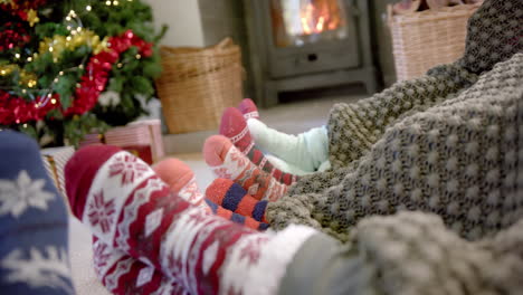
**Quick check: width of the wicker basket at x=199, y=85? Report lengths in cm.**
41.7 centimetres

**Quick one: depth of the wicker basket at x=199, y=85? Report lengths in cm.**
265.0 centimetres

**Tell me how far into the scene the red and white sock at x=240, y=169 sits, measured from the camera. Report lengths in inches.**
55.8 inches

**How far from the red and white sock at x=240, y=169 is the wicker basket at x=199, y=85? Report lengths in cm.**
128.0 centimetres

